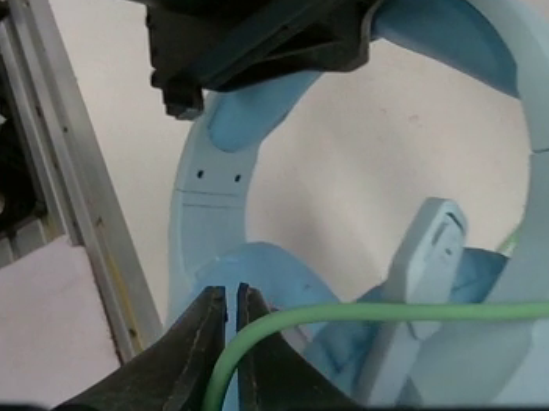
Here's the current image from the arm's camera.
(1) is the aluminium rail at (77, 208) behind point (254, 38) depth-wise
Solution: yes
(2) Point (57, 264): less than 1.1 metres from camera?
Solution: yes
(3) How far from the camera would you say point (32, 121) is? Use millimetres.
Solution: I'd say 482 millimetres.
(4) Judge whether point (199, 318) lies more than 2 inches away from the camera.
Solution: yes
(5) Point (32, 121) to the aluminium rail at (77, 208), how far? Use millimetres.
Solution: Looks like 91 millimetres.
